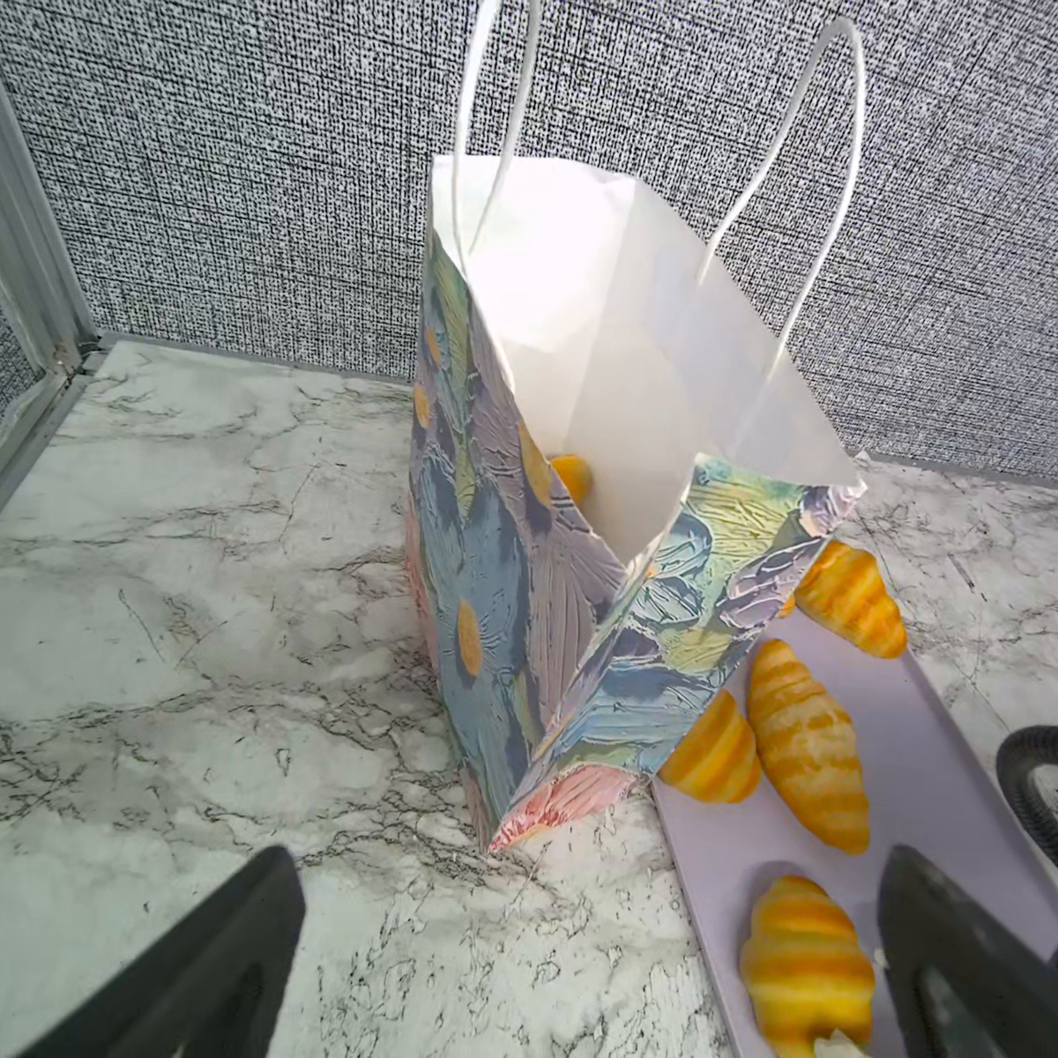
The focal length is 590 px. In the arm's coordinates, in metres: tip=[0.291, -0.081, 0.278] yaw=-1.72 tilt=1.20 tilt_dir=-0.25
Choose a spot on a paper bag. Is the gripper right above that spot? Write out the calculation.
Paper bag: pixel (537, 596)
Going straight down, the gripper lands at: (441, 1028)
Error right in the image ≈ 0.003 m
Error up in the image ≈ 0.102 m
Image right, in the arm's axes = (cos(yaw), sin(yaw)) = (cos(-1.72), sin(-1.72)) = (-0.149, -0.989)
Image up, in the arm's axes = (-sin(yaw), cos(yaw)) = (0.989, -0.149)
Move = error right × image right + error up × image up = 0.003 × (-0.149, -0.989) + 0.102 × (0.989, -0.149) = (0.100, -0.018) m
New position = tip + move = (0.291, -0.081) + (0.100, -0.018) = (0.391, -0.099) m
Distance to move = √(0.100² + (-0.018)²) = 0.102 m
Lined up (within 0.02 m)? 0.102 ≥ 0.02, so no
